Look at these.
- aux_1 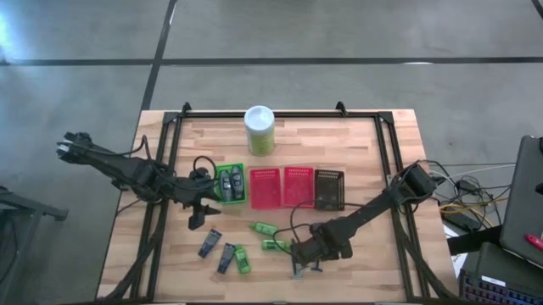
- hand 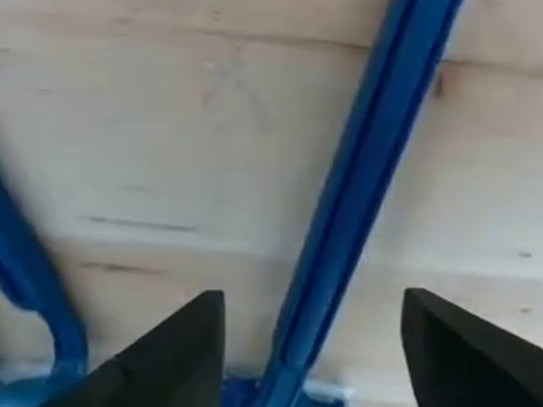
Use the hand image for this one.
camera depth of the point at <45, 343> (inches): 5.2
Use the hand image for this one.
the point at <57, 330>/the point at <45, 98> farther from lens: point at <57, 330>
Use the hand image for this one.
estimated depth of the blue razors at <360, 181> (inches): 3.7
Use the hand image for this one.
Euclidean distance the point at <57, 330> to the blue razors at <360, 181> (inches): 3.0
